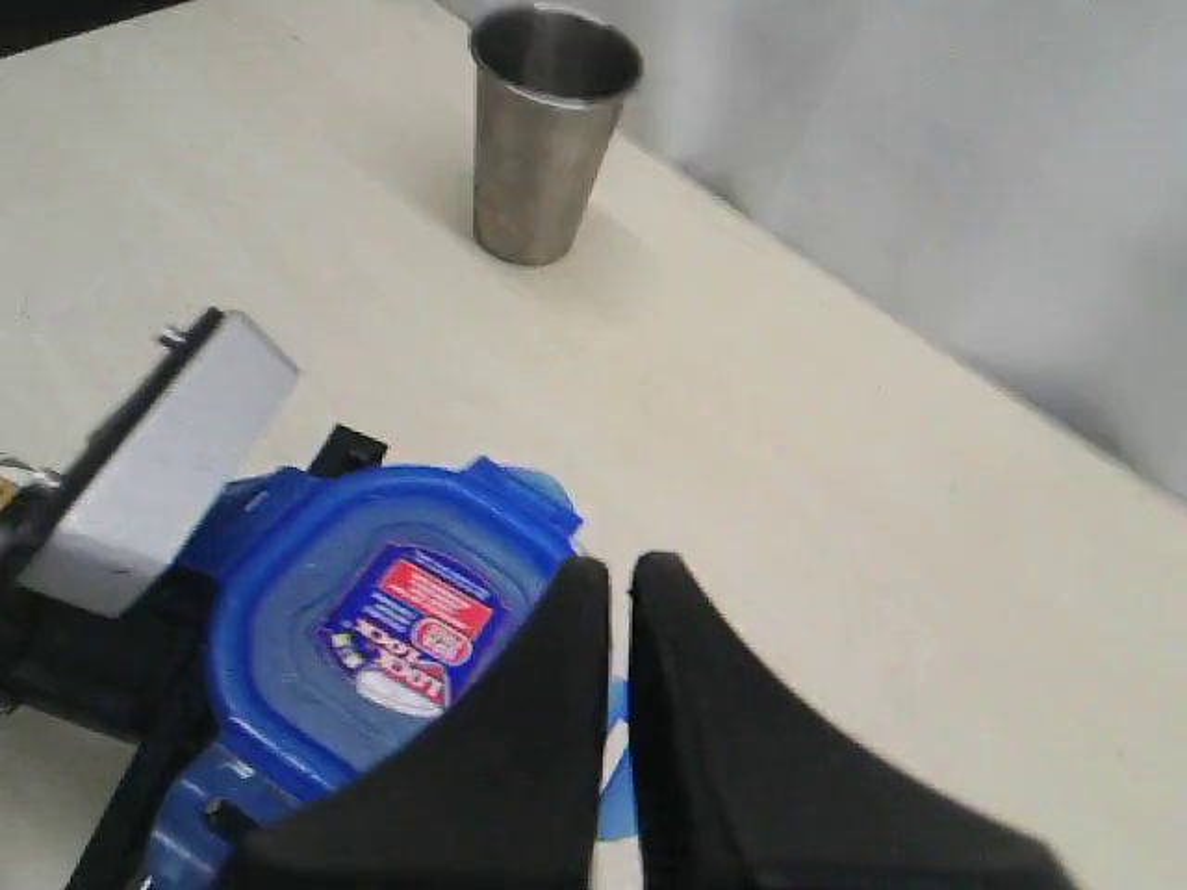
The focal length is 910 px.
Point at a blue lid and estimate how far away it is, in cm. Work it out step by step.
Pixel: (397, 579)
Edges: (228, 747), (507, 469)
Span in the image = sqrt((507 - 228)**2 + (747 - 469)**2) = 394 px
True span ~ 9.4 cm
Depth = focal length * true span / span in the image = 910 * 9.4 / 394 = 21.7 cm
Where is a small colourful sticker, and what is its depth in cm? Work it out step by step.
Pixel: (410, 631)
Edges: (363, 693), (462, 566)
Span in the image = sqrt((462 - 363)**2 + (693 - 566)**2) = 161 px
True span ~ 3.7 cm
Depth = focal length * true span / span in the image = 910 * 3.7 / 161 = 20.9 cm
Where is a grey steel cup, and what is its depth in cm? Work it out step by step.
Pixel: (559, 73)
Edges: (478, 135), (611, 133)
Span in the image = sqrt((611 - 478)**2 + (135 - 133)**2) = 133 px
True span ~ 7.0 cm
Depth = focal length * true span / span in the image = 910 * 7.0 / 133 = 47.9 cm
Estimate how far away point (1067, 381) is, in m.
0.537
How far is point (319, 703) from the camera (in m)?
0.201
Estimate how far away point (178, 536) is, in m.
0.205
